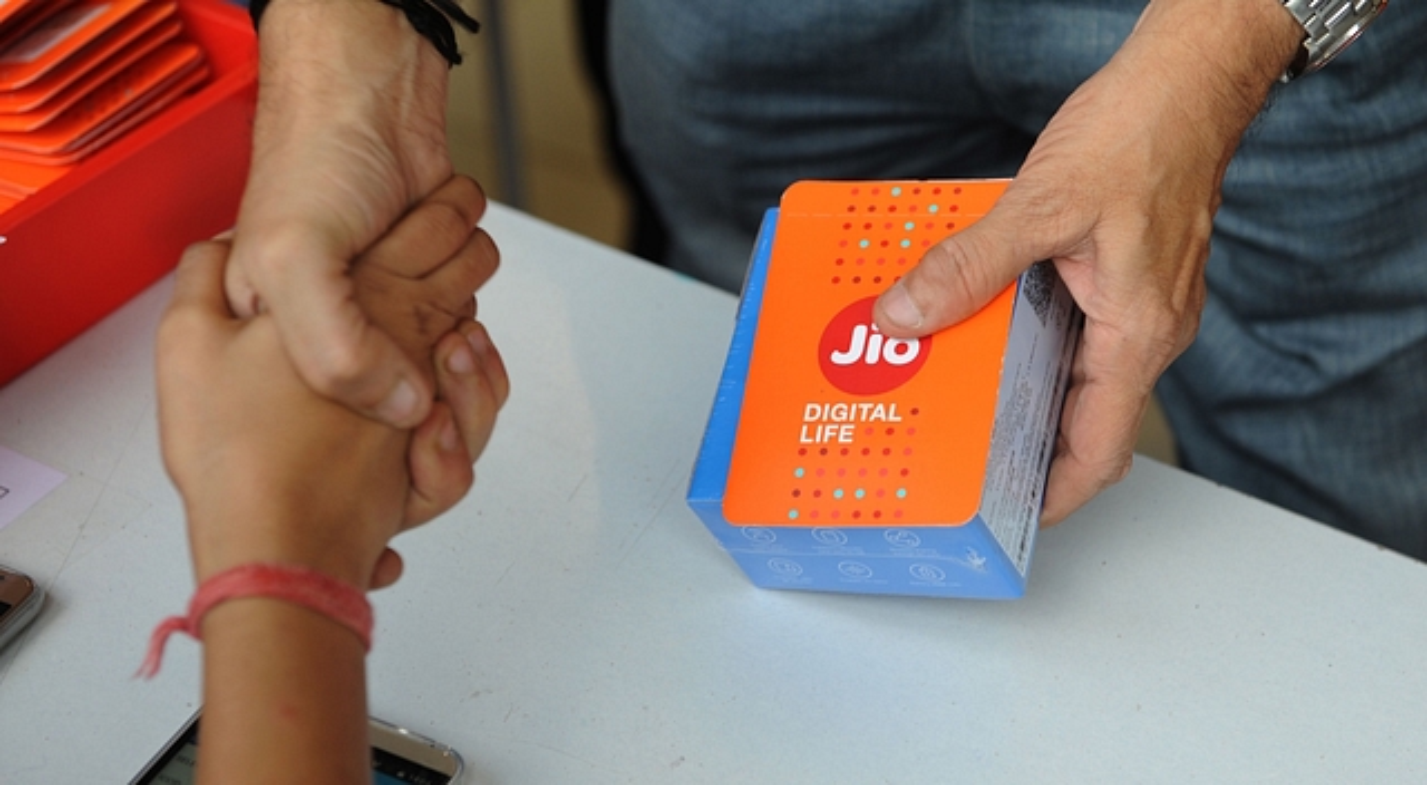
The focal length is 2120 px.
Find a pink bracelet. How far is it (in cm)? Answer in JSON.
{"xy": [266, 587], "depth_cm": 67.1}
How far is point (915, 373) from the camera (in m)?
0.77
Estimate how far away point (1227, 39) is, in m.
0.85
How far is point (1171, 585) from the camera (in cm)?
82.7
